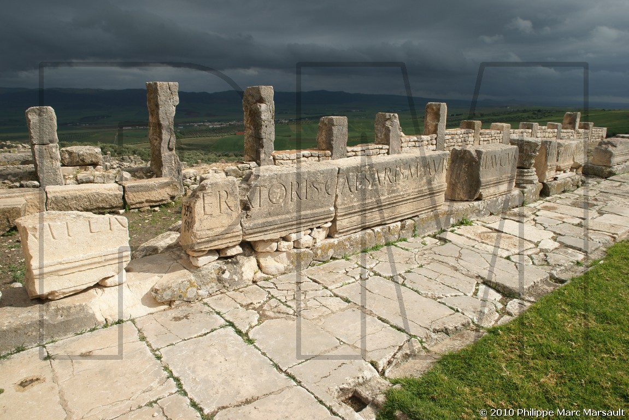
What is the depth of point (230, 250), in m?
3.669
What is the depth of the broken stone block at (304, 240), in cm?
449.5
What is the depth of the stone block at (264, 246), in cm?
392.2
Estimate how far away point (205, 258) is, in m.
3.504
